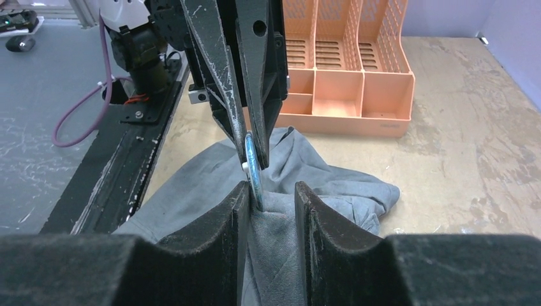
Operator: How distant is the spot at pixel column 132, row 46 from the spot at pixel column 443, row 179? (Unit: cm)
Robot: Straight line: 53.7 centimeters.
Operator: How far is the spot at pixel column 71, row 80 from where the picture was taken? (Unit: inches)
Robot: That's 22.5 inches.
